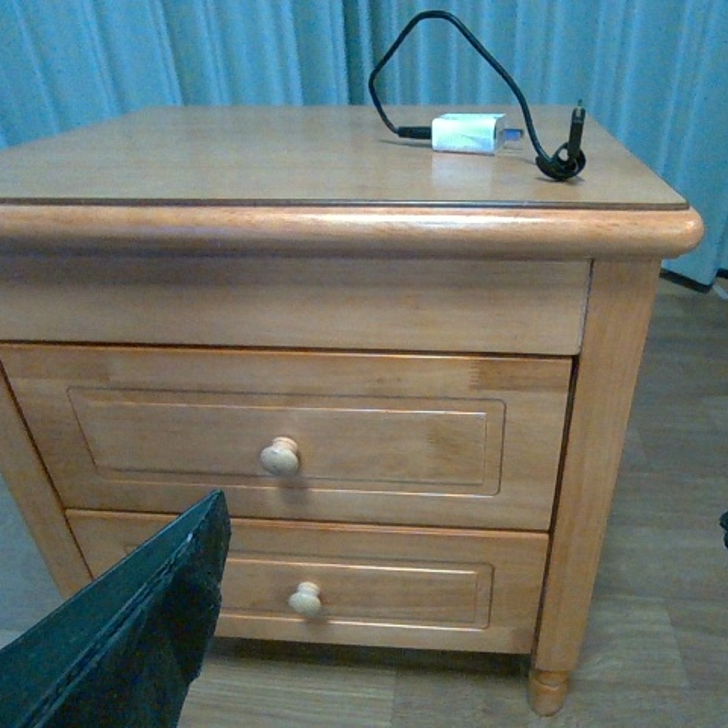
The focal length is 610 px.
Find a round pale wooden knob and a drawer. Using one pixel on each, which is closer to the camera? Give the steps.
Round pale wooden knob: pixel (281, 458), depth ≈ 39.0 cm
Drawer: pixel (398, 587), depth ≈ 47.7 cm
Depths: 39.0 < 47.7
Closer to the camera: round pale wooden knob
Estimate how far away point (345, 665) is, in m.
0.615
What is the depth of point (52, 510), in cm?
45.5
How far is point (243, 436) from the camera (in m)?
0.407
